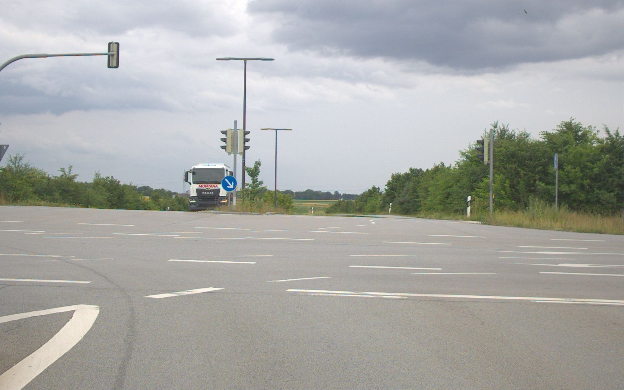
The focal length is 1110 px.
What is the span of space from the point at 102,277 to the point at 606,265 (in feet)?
30.3

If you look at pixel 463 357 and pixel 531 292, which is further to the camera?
pixel 531 292

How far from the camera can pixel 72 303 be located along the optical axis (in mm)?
12282

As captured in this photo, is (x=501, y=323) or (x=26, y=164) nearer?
(x=501, y=323)

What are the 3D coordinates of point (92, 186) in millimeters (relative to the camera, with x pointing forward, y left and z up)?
(66782, 13048, 260)

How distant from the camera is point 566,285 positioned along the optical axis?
1593 cm

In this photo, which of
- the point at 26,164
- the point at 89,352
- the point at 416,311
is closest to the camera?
the point at 89,352

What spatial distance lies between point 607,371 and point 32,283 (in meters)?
7.78

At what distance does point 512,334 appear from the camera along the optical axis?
1095cm

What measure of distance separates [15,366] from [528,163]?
138 ft

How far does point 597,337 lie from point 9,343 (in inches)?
220

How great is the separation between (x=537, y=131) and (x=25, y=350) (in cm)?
4346

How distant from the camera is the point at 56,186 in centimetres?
5956

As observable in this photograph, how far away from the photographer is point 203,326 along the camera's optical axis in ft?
35.5

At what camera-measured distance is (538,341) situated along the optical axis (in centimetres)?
1070

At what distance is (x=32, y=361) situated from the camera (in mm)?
8684

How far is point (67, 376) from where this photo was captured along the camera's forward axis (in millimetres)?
8265

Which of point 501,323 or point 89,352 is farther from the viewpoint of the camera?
point 501,323

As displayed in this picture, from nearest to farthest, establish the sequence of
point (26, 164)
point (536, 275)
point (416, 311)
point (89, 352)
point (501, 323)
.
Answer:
point (89, 352) → point (501, 323) → point (416, 311) → point (536, 275) → point (26, 164)

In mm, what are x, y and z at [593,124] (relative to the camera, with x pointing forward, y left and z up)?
(50097, -12750, 2974)

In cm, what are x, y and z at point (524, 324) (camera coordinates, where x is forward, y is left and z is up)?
(1180, -227, -140)

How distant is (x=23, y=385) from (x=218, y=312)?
4.31 meters

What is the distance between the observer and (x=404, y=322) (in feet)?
38.1
